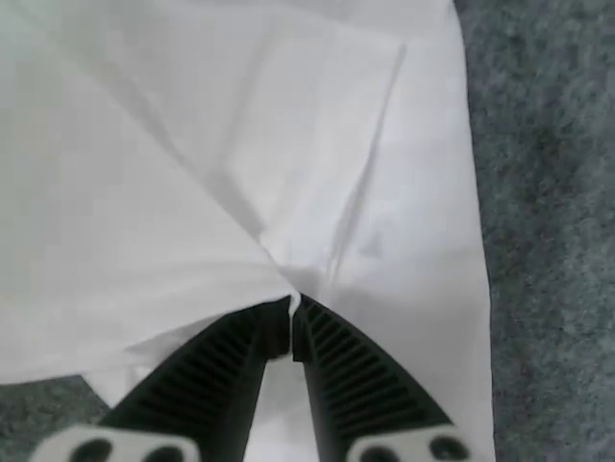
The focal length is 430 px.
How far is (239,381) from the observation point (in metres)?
0.096

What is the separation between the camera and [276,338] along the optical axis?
12.2cm

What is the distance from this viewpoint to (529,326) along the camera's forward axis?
14.6cm

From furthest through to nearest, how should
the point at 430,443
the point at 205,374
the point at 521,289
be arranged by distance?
the point at 521,289, the point at 205,374, the point at 430,443

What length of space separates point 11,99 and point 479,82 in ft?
0.401

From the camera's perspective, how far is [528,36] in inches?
4.62

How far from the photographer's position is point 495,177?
129 millimetres

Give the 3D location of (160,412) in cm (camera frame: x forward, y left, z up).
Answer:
(8.3, 3.0, -3.4)

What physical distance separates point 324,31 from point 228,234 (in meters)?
0.061

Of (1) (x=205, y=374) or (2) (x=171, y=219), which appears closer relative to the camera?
(1) (x=205, y=374)

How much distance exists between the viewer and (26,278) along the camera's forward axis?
0.119 meters

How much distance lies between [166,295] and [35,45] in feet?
0.239

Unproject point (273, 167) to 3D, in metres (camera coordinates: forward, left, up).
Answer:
(0.119, 0.012, 0.017)

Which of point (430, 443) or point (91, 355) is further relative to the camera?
point (91, 355)

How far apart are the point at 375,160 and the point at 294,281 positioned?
0.042 m

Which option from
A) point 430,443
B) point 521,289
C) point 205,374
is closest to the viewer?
point 430,443

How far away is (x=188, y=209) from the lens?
0.399 feet

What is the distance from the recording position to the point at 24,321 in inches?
4.77

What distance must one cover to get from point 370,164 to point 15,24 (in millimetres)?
97

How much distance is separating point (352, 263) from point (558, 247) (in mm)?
68

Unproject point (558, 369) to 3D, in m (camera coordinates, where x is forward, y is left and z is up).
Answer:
(0.152, -0.085, -0.048)

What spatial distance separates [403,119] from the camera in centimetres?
11.6
